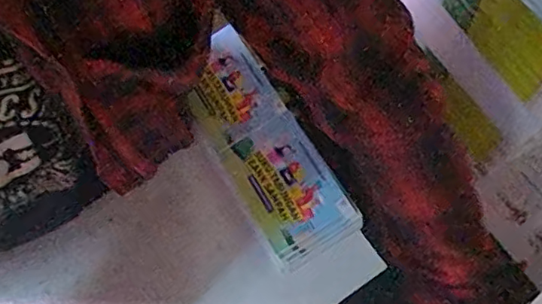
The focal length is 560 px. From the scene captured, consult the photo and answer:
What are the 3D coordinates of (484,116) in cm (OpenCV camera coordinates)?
(23.8, -4.0, 62.1)

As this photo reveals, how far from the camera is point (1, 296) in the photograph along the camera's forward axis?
67.6 centimetres

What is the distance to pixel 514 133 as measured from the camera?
0.593 metres

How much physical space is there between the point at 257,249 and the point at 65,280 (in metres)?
0.240

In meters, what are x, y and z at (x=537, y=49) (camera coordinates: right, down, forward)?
(0.232, -0.089, 0.485)

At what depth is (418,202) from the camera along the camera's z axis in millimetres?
451

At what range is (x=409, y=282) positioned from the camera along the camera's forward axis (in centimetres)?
52.4

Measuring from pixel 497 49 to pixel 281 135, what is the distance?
0.280 meters

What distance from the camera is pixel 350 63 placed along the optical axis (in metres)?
0.392

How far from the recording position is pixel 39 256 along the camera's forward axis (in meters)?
0.692

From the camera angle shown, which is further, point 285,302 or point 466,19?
point 285,302

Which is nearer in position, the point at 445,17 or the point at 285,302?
the point at 445,17

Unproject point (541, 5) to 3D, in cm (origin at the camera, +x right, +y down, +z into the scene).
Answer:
(22.3, -12.1, 46.0)

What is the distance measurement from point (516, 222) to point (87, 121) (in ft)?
1.651

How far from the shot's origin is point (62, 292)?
26.66 inches

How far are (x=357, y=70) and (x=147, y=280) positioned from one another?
1.368ft

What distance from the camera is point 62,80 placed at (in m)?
0.332

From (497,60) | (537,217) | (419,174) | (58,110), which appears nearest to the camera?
(58,110)

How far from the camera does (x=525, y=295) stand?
0.613 meters

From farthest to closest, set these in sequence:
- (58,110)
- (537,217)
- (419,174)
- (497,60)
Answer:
(537,217) → (497,60) → (419,174) → (58,110)

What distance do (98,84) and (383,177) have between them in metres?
0.244
